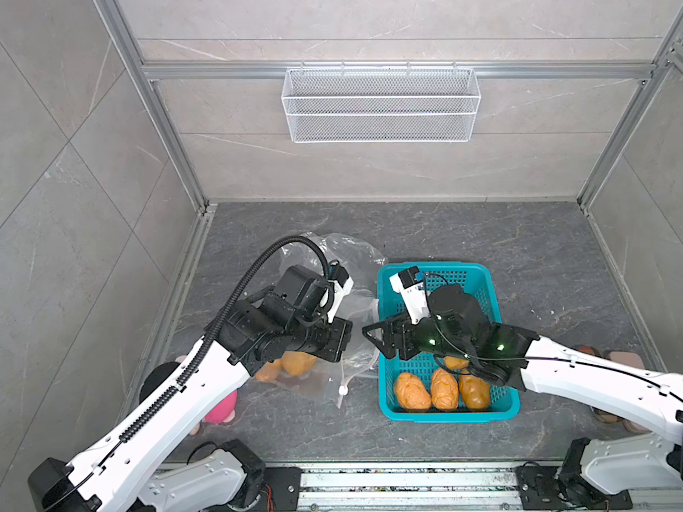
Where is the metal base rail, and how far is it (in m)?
(337, 505), 0.743 m
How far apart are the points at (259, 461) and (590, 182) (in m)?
1.134
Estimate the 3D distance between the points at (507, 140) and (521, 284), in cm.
38.9
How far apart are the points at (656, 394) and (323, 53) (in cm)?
87.1
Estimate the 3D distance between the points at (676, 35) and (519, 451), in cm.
94.0
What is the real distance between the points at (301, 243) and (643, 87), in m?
0.918
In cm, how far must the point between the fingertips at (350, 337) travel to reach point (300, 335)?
17.1
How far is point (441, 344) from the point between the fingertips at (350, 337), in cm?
17.6
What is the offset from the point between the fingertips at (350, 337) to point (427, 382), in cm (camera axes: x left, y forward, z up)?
-15.2, 9.7, -11.8
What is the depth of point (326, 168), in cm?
118.3
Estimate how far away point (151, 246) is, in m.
1.009
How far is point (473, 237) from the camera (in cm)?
114.7
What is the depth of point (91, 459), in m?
0.399
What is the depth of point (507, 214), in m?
1.207
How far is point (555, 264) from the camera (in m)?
1.094
